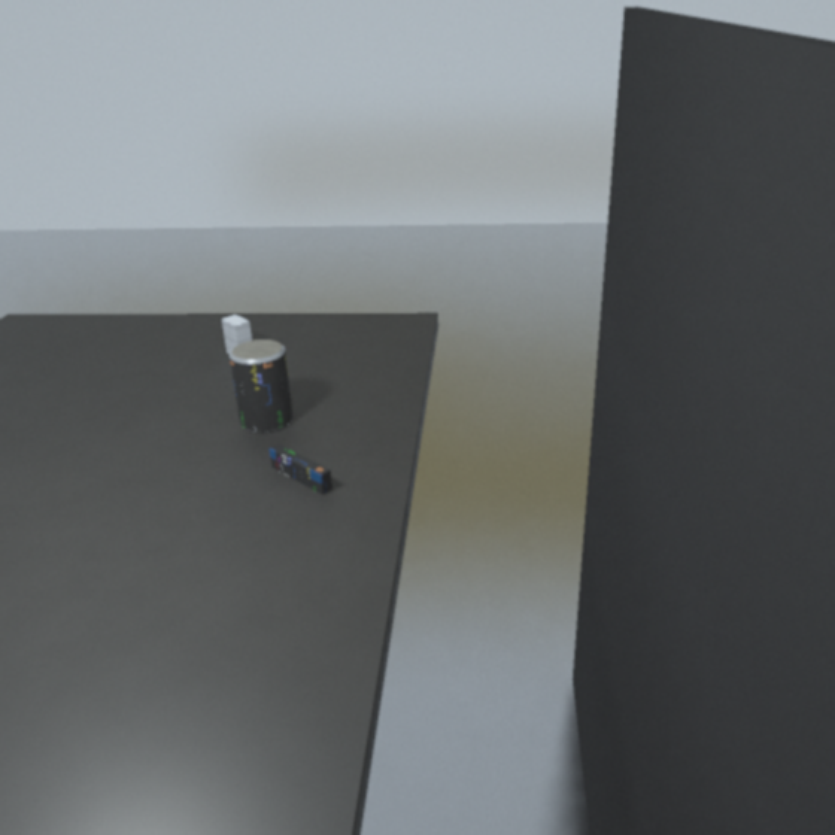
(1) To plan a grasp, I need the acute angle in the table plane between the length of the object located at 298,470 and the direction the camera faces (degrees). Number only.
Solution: 46
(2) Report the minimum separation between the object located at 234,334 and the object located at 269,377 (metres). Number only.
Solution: 0.19
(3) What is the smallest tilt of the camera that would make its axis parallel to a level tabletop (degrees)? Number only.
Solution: 28
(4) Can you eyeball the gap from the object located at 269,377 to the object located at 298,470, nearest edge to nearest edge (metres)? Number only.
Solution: 0.08
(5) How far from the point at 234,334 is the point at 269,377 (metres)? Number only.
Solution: 0.27
